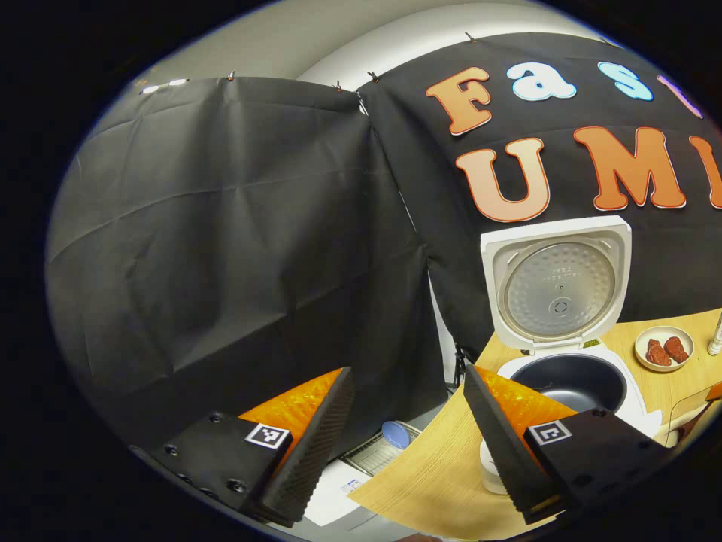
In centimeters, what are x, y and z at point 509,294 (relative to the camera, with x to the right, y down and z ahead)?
(23.4, 4.3, 32.7)

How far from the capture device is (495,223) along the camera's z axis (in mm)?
773

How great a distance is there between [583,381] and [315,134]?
1.186 meters

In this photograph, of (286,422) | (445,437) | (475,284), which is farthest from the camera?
(475,284)

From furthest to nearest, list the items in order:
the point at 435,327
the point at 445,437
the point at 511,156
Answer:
the point at 435,327, the point at 511,156, the point at 445,437

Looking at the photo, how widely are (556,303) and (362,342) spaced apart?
2.133ft

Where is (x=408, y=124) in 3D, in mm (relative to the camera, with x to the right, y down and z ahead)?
(185, -780, 920)

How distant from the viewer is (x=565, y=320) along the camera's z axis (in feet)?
0.961

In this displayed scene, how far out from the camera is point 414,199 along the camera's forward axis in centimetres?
101.2

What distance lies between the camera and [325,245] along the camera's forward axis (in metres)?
0.748

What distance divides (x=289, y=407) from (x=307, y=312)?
0.597 meters

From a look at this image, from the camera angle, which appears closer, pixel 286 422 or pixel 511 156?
pixel 286 422

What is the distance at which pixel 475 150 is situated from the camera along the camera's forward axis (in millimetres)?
726

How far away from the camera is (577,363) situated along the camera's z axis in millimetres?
274

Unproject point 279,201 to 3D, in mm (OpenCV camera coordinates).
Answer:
(-251, -233, 670)

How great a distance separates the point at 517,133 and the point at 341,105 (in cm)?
84.0

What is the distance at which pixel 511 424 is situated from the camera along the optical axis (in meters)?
0.064

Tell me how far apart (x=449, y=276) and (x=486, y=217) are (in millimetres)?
349

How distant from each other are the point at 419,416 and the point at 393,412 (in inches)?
10.90

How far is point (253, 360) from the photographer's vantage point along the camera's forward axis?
54.9 centimetres

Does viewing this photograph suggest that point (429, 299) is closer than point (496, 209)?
No

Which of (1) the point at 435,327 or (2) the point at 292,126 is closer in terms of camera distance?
(2) the point at 292,126

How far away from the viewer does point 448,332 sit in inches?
44.27
